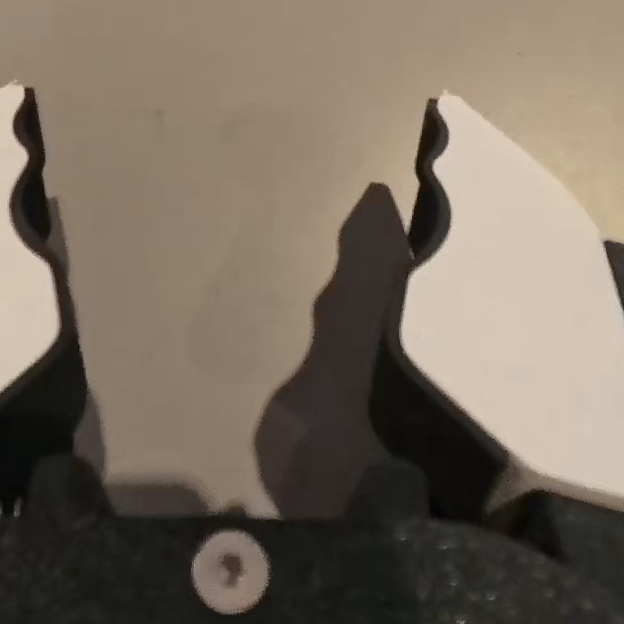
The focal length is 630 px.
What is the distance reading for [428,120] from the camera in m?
0.116

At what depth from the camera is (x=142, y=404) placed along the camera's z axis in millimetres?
174

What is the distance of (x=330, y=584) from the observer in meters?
0.057

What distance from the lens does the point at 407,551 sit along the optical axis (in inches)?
2.33

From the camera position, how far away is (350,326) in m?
0.175

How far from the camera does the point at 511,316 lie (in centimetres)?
8.3

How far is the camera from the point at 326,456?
0.566ft

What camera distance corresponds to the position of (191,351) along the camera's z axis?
0.175 metres
